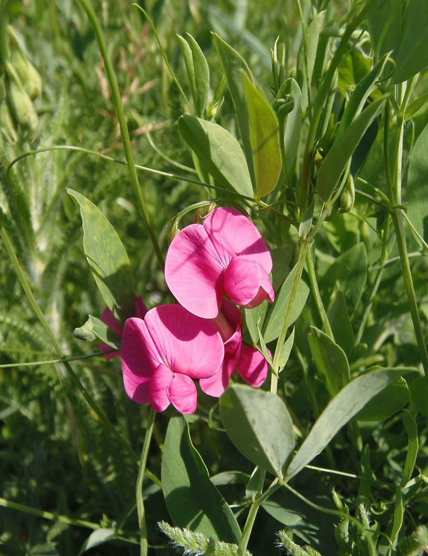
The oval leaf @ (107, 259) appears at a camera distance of 16 cm.
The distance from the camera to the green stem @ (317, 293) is 15 cm.
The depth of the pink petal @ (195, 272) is 15 cm.
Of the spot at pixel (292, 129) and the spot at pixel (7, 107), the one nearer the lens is the spot at pixel (292, 129).
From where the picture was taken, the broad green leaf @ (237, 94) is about 15 cm away.
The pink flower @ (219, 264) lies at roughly 15 cm from the camera.
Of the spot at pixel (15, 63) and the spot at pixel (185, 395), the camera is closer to the spot at pixel (185, 395).
